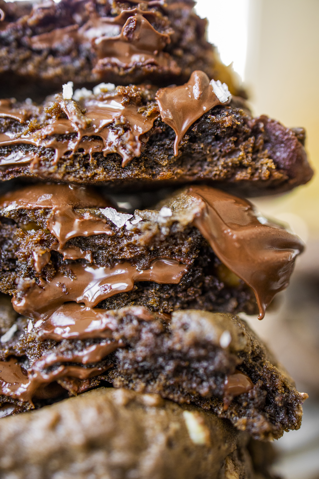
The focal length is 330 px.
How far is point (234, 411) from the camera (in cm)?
5.6
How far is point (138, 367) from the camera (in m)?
0.056
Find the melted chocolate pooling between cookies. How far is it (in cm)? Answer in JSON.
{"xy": [247, 243], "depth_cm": 5.9}
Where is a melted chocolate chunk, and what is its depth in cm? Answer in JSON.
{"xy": [92, 285], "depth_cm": 6.3}
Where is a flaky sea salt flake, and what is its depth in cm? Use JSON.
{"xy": [115, 216], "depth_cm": 6.3}
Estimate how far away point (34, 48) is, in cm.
7.1
